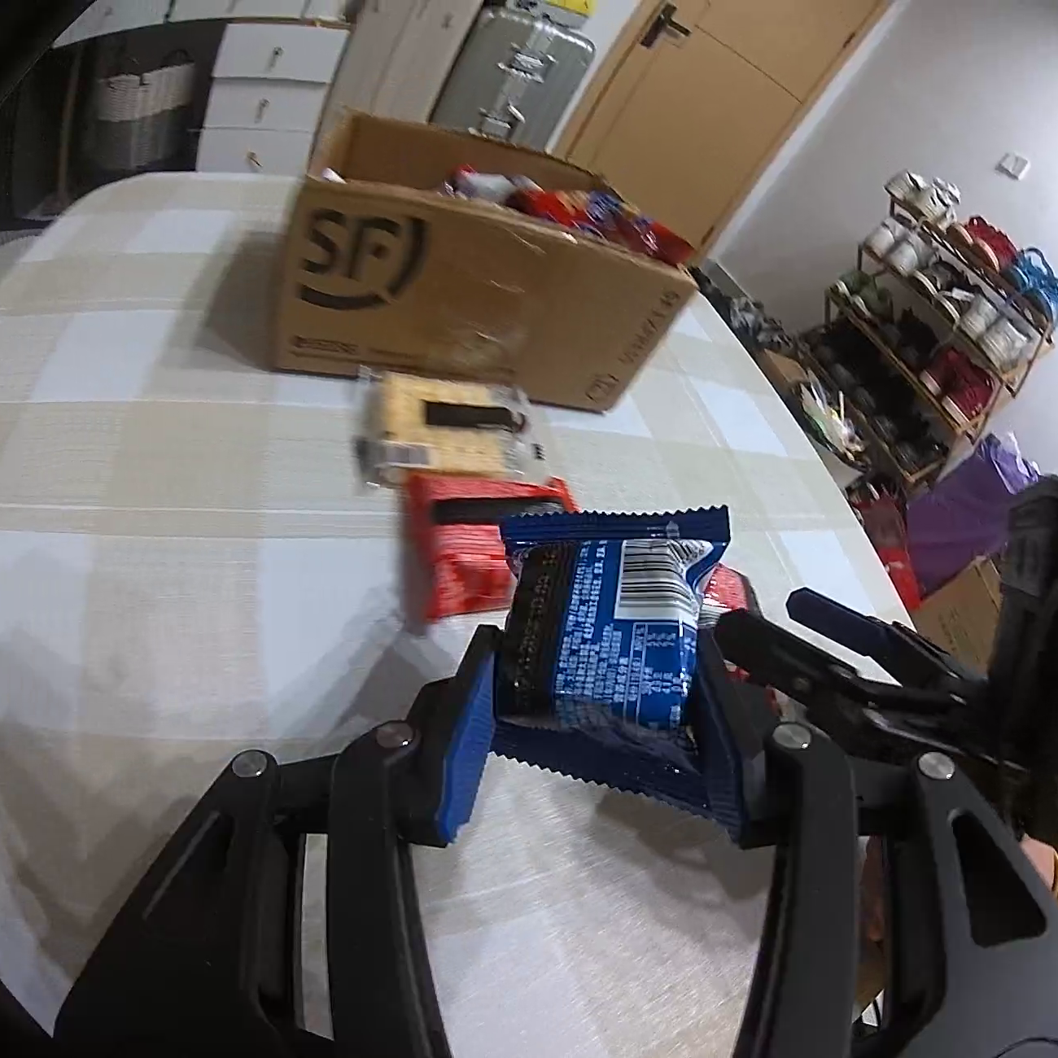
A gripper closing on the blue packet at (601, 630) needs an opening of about 0.046 meters.
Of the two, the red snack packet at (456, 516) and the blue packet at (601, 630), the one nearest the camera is the blue packet.
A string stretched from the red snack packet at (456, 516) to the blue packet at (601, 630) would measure 0.106 meters.
